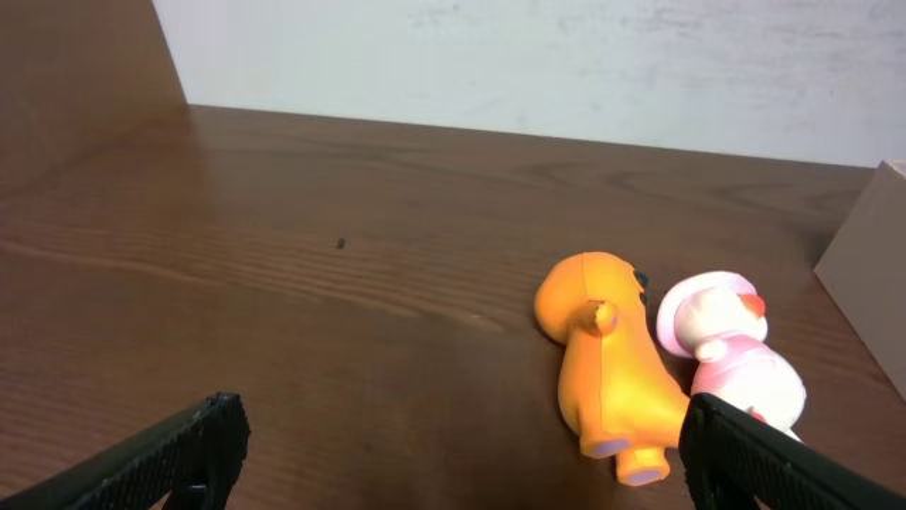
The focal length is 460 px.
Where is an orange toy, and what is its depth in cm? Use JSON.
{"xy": [624, 403], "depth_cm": 22.3}
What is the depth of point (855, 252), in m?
0.333
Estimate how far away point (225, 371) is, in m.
0.294
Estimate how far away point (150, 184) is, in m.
0.485
